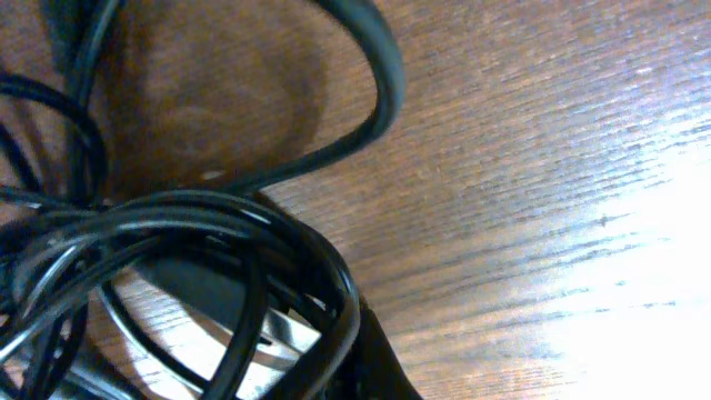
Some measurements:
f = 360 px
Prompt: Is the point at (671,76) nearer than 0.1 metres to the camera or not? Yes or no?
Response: yes

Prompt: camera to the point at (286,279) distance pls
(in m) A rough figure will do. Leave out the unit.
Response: 0.09

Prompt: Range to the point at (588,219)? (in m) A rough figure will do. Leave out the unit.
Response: 0.08

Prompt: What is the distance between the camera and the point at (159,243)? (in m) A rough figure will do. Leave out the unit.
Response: 0.09

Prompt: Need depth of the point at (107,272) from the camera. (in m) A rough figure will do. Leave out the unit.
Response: 0.09

